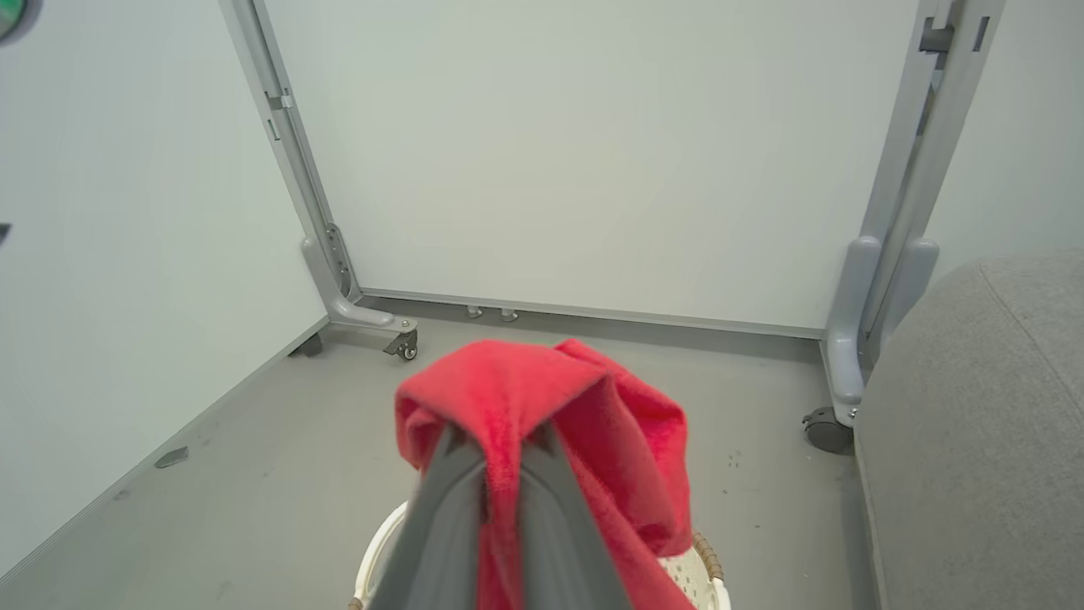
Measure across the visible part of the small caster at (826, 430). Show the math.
True size ≈ 6.5 cm
Opposite edges: (811, 413), (845, 452)
Apparent size = √((845 − 811)² + (452 − 413)²) = 52 px
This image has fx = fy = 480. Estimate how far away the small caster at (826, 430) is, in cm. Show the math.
Depth = focal length × true size / apparent size = 480 × 6.5 / 52 = 60.0 cm
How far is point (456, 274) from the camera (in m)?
0.982
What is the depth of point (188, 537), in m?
0.702
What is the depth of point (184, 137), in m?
0.704
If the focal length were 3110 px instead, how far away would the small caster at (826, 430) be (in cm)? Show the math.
Depth = focal length × true size / apparent size = 3110 × 6.5 / 52 = 388.8 cm
